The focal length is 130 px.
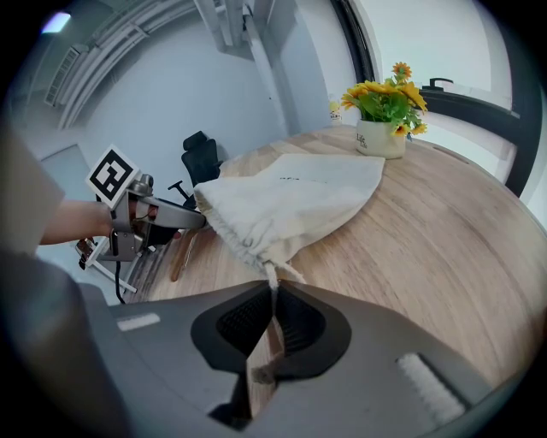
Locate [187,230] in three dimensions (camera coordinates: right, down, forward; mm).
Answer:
(-181, 31, 233)

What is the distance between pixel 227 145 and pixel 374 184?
1.876 m

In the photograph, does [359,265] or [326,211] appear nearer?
[359,265]

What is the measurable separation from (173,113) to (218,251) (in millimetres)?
2093

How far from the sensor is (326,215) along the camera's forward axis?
13.7 centimetres

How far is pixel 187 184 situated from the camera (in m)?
1.746

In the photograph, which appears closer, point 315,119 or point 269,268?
point 269,268

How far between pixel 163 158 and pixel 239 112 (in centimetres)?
127.0

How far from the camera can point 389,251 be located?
9.3cm

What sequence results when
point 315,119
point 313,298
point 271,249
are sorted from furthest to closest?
1. point 315,119
2. point 271,249
3. point 313,298

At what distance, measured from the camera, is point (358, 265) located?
0.314 ft

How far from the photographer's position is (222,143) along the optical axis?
5.087ft

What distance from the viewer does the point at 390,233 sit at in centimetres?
10.4

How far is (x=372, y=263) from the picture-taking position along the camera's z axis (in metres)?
0.092

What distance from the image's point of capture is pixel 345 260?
104 millimetres

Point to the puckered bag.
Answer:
[291,201]

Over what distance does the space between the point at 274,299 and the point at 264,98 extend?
1965mm

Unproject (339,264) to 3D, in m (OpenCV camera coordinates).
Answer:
(0.057, 0.044, 0.103)
